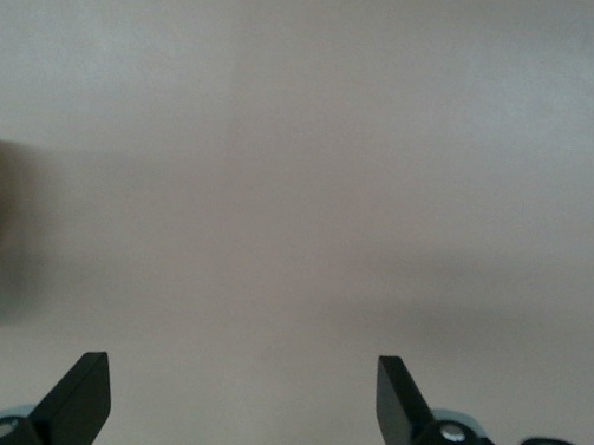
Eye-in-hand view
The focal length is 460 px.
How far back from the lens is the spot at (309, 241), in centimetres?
61.3 cm
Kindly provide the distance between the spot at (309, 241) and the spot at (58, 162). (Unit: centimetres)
34.5 cm
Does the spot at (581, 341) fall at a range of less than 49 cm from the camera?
nope
